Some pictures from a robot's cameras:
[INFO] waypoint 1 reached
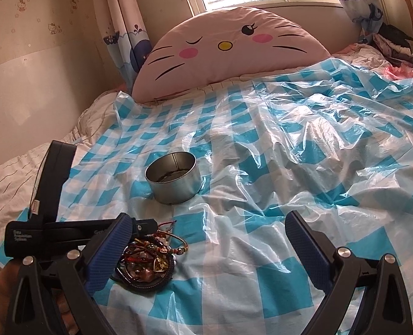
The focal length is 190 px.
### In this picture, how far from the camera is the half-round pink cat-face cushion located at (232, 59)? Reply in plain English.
The half-round pink cat-face cushion located at (232, 59) sits 82.1 cm from the camera.

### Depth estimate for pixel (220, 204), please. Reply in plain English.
Seen from the camera, pixel (220, 204) lies at a depth of 28.4 cm.

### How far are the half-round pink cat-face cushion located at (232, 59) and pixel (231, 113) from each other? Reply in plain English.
The straight-line distance between the half-round pink cat-face cushion located at (232, 59) and pixel (231, 113) is 45.0 cm.

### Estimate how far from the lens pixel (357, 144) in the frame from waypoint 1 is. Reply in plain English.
Along the camera's viewing axis, pixel (357, 144) in the frame from waypoint 1 is 23.7 cm out.

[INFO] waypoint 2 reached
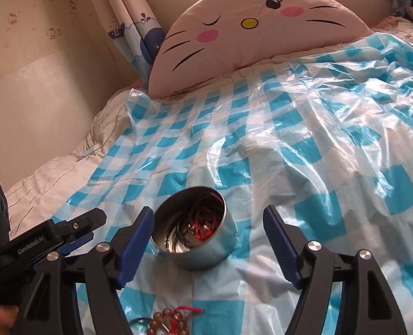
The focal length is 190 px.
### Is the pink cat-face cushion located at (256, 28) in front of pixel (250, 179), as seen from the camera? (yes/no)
no

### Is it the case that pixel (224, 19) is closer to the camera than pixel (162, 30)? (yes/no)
yes

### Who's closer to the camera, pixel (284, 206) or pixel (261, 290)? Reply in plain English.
Of pixel (284, 206) and pixel (261, 290), nearest the camera position is pixel (261, 290).

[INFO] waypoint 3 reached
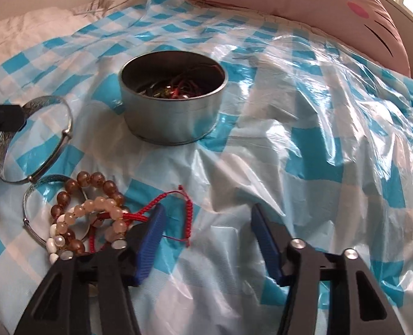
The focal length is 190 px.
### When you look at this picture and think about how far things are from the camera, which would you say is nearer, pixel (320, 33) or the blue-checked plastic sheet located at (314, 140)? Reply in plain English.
Between pixel (320, 33) and the blue-checked plastic sheet located at (314, 140), the one more in the foreground is the blue-checked plastic sheet located at (314, 140).

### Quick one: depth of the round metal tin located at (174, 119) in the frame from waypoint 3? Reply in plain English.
The depth of the round metal tin located at (174, 119) in the frame from waypoint 3 is 13.9 cm.

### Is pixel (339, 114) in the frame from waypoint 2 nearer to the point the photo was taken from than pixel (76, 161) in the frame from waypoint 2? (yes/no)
yes

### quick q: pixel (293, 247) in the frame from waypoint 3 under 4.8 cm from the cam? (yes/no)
no

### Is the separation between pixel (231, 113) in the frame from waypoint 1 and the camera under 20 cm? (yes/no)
no

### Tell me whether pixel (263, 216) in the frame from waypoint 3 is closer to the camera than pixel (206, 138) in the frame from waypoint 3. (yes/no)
yes

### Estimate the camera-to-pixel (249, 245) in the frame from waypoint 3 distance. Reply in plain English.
From where the picture was taken, pixel (249, 245) in the frame from waypoint 3 is about 10.9 cm away.

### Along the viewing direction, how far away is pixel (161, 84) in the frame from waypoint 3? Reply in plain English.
Pixel (161, 84) in the frame from waypoint 3 sits 18.8 cm from the camera.

